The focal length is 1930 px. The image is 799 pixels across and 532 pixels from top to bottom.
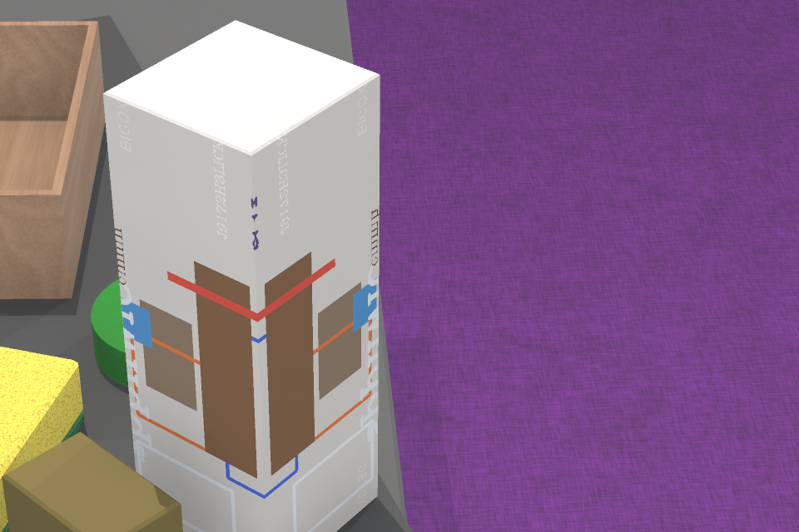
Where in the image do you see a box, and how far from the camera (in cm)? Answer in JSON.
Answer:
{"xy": [250, 279], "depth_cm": 65.8}

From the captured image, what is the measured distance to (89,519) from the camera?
0.687 m

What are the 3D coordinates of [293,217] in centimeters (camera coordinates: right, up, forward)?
(-3.6, 1.7, 66.2)

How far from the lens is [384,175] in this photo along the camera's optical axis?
272.5cm

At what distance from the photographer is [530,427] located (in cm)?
226.7

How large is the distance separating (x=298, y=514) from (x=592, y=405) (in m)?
1.591

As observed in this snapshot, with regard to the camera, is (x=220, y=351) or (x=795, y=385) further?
(x=795, y=385)

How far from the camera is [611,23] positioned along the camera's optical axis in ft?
10.224

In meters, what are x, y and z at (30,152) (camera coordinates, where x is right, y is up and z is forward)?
(-0.190, 0.059, 0.998)

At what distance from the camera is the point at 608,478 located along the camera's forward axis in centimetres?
219.4

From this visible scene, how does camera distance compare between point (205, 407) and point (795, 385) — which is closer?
point (205, 407)

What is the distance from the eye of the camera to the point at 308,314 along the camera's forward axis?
69.2cm

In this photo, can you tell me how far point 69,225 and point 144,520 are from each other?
24.0 centimetres

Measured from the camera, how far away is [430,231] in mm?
2609

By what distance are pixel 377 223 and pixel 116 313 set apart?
191 mm

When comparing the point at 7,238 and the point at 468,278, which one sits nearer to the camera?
the point at 7,238

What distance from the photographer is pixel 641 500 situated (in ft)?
7.097

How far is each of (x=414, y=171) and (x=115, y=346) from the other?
6.276 feet
